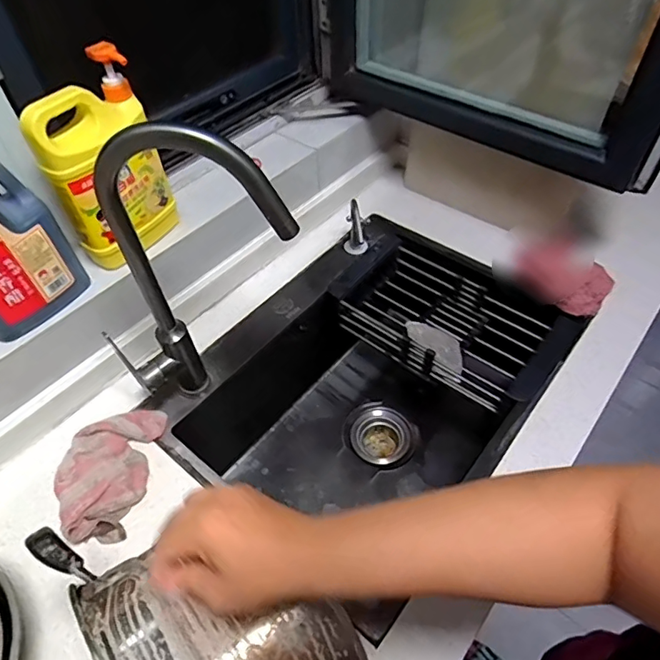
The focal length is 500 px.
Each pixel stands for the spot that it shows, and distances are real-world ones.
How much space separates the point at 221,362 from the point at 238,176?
376 millimetres

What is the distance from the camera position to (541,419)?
0.683m

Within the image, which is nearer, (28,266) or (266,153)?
(28,266)

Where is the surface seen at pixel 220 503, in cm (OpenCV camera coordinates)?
(-7.1, 11.3, 32.5)

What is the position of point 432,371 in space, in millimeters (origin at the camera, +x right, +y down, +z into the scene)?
(165, 66, 805)

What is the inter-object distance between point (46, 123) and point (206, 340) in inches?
14.43

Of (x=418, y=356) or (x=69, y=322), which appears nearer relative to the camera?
(x=69, y=322)

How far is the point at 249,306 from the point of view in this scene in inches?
33.00

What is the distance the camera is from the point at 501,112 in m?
0.731

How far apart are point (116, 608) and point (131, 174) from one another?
0.513 m

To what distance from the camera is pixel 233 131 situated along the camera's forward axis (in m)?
0.905

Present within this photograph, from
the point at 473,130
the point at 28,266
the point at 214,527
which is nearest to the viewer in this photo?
the point at 214,527

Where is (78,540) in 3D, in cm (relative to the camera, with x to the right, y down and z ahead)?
(-29.5, 24.7, 58.7)

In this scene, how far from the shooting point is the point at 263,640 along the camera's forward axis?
33.6 cm

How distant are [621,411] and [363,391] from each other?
2.433 ft

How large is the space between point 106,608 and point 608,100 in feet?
3.430

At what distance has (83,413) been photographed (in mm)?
715

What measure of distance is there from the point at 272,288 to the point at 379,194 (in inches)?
11.39

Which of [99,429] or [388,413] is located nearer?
[99,429]

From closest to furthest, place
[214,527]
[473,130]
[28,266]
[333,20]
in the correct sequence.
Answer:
1. [214,527]
2. [28,266]
3. [473,130]
4. [333,20]

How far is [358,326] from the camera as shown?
0.858 metres

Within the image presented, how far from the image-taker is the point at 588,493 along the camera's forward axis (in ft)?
1.057

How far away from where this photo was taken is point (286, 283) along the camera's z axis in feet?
2.856
